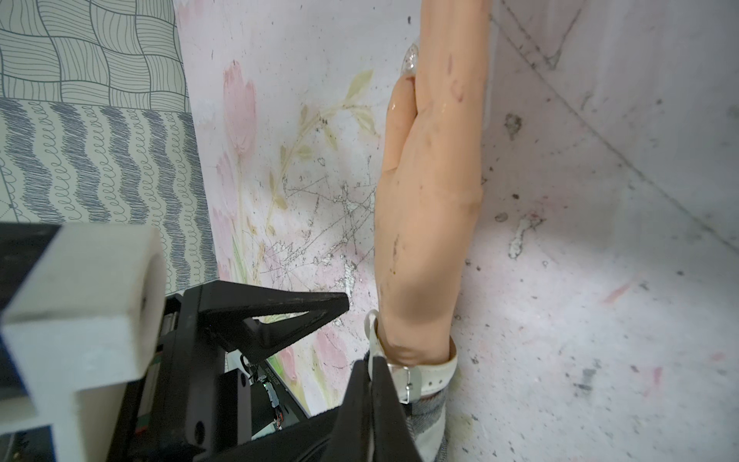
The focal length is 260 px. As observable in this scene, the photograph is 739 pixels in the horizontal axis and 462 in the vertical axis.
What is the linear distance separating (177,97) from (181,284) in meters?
0.374

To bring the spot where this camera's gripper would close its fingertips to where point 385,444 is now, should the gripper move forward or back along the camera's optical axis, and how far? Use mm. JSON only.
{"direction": "back", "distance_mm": 36}

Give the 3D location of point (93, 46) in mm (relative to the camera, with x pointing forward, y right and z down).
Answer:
(431, -456, -280)

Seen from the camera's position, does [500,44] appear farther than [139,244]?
Yes

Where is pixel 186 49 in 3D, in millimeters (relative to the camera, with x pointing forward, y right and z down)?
(453, -315, -290)

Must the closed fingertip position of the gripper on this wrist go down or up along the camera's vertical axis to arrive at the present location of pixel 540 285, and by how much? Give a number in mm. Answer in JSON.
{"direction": "up", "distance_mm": 25}

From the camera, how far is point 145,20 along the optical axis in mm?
468

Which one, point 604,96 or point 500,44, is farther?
point 500,44

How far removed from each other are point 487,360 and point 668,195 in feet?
0.353

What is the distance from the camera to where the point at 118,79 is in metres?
0.458

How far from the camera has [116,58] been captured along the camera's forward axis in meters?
0.451

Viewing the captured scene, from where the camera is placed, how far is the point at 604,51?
0.093 metres

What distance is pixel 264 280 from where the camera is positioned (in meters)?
0.388

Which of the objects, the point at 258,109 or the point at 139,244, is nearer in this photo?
the point at 139,244

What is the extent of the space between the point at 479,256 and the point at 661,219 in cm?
6.8

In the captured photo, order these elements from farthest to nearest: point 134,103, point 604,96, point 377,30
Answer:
point 134,103 → point 377,30 → point 604,96

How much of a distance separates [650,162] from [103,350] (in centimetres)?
16.8

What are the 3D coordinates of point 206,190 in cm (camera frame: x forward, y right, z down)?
(54.2, -33.5, -6.9)

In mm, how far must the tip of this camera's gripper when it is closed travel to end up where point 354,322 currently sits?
148

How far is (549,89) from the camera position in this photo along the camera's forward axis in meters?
0.106

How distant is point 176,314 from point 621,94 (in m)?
0.218

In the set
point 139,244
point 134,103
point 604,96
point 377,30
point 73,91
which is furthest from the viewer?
point 134,103

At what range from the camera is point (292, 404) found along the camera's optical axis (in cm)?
38.5

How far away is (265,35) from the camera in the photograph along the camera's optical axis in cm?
25.8

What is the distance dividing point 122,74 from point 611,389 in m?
0.716

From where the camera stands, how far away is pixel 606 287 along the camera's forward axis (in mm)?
105

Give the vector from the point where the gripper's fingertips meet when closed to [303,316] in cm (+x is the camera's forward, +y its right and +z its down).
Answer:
(7.5, -4.2, 0.4)
